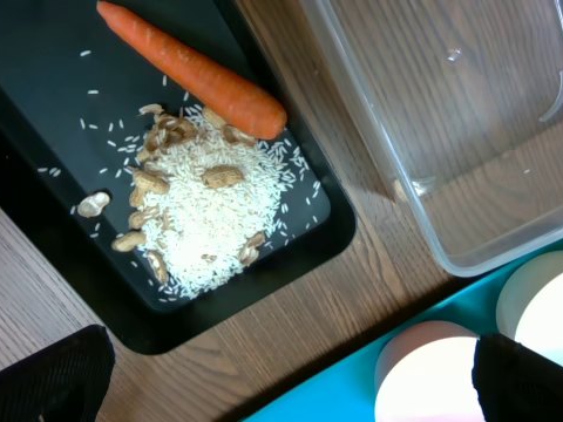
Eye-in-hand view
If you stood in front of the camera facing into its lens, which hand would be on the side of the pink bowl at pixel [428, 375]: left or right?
left
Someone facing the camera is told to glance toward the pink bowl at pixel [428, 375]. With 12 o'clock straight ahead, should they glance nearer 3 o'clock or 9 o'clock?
9 o'clock
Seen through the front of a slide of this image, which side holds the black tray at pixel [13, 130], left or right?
left
